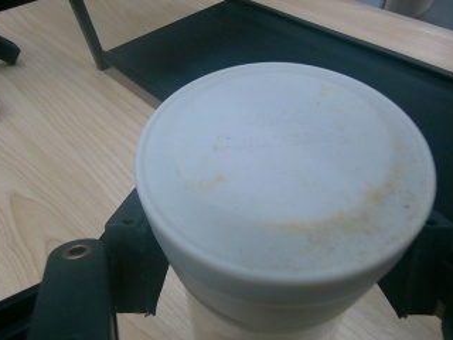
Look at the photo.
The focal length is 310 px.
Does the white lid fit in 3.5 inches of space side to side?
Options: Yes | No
Yes

